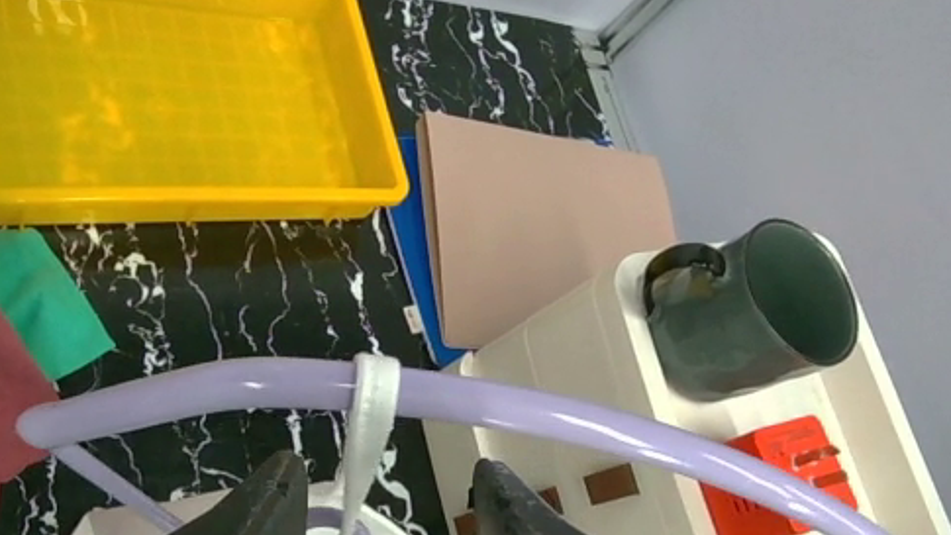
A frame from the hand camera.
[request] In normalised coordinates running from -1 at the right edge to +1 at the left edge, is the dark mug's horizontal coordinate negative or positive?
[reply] negative
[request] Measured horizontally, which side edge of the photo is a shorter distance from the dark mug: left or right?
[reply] right
